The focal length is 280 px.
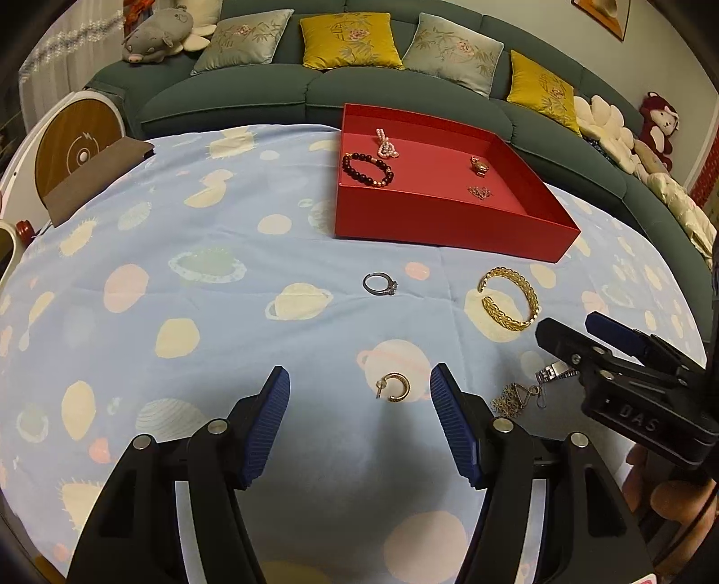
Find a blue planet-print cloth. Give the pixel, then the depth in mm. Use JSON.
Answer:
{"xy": [216, 342], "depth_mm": 158}

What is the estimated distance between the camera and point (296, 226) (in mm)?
227

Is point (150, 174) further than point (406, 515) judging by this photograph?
Yes

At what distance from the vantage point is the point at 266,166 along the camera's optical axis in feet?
0.924

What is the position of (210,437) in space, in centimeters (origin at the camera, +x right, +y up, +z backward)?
(-4.5, -4.1, -6.8)

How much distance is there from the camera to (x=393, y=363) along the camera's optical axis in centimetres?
16.6

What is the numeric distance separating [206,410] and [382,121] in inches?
15.62

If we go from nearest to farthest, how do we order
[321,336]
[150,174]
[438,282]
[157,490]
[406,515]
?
[157,490] < [406,515] < [321,336] < [438,282] < [150,174]

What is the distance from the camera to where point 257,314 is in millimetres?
174

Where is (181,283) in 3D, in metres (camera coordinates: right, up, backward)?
(-0.135, 0.014, -0.179)

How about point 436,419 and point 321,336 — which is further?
point 321,336

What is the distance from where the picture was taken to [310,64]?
2.618 feet

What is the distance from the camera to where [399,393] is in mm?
156

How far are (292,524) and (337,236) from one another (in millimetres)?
205

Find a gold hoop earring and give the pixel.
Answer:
[396,387]

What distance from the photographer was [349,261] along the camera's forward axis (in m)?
0.210

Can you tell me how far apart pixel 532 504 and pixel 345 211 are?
9.56 inches

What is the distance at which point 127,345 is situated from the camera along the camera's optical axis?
5.61 inches

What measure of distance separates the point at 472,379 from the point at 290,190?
0.233 metres
